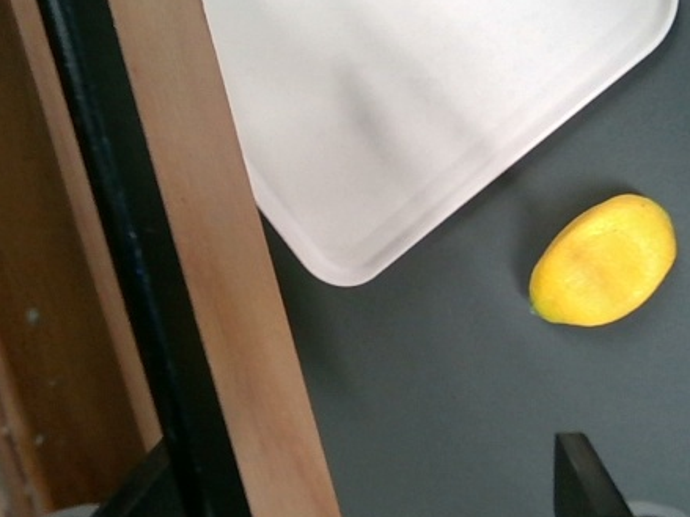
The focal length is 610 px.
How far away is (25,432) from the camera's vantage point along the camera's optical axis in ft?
0.42

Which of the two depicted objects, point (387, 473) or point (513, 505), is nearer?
point (513, 505)

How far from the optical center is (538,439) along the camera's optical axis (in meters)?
0.37

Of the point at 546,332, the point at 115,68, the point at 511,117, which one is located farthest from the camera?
the point at 546,332

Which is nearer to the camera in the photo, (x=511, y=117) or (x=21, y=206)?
(x=21, y=206)

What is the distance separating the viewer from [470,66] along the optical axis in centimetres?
33.6

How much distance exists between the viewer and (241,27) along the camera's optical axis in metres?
0.38

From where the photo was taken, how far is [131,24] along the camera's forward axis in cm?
17.0

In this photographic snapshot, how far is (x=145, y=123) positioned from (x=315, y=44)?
223mm

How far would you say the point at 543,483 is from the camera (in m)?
0.38

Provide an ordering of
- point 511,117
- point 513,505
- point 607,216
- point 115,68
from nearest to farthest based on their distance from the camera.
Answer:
point 115,68
point 607,216
point 511,117
point 513,505

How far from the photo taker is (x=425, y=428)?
1.312 ft

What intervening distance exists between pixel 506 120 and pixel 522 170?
30 mm

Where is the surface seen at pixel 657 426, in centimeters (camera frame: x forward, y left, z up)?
(34.2, -18.4, -10.0)

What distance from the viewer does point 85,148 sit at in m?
0.12

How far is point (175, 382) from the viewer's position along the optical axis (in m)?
0.12

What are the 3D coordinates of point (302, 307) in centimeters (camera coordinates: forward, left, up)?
(41.4, 2.8, -3.2)

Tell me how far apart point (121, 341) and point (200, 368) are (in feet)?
0.11

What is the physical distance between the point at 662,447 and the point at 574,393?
0.194ft

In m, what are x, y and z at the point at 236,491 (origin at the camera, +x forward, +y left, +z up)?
(0.131, 0.022, -0.049)

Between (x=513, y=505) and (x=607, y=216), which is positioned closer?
(x=607, y=216)

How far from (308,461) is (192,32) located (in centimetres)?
14.8

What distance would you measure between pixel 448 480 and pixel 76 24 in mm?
366
